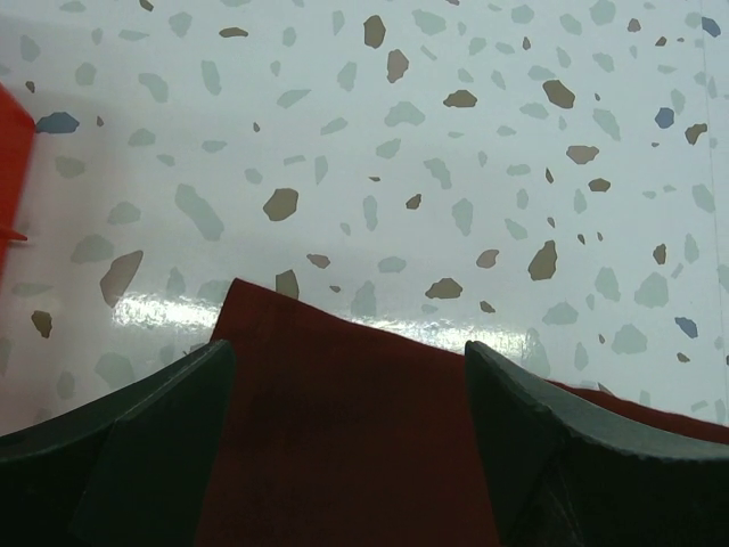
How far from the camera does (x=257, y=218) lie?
0.701ft

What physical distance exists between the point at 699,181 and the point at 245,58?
270mm

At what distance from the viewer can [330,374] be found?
0.672 ft

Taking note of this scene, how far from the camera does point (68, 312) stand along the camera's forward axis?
192mm

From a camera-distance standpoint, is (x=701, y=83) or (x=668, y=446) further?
(x=701, y=83)

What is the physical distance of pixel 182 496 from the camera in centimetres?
10.6

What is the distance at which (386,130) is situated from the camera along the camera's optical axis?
0.766 feet

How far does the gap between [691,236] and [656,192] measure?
33 mm

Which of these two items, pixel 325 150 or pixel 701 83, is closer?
pixel 325 150

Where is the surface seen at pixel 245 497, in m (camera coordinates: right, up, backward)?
(-0.054, -0.094, -0.189)

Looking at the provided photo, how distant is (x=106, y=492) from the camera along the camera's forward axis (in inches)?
2.96

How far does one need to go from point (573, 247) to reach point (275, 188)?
161mm

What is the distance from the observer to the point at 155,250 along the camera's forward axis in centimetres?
20.3

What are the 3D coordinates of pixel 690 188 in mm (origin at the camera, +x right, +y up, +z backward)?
(190, 53, -261)

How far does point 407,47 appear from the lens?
0.802 ft

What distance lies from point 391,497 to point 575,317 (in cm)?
13.1
